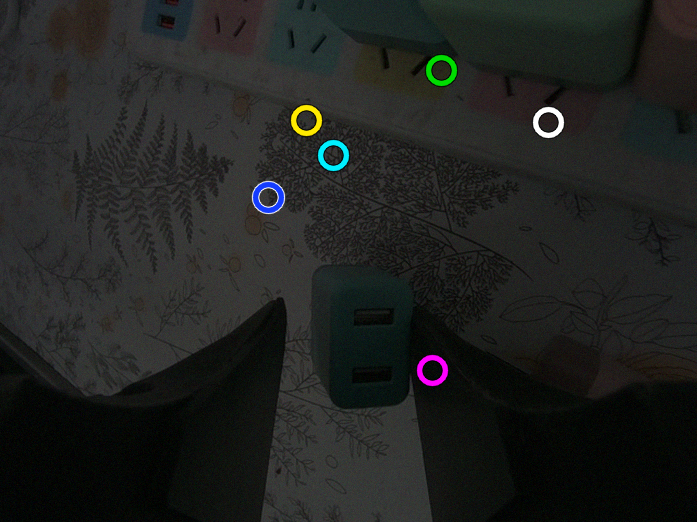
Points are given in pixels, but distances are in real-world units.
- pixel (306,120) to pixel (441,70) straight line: 0.079 metres
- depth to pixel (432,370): 0.104 metres
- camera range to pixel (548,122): 0.115 metres
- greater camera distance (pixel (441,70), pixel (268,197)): pixel (268,197)
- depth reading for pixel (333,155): 0.187 metres
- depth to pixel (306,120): 0.193 metres
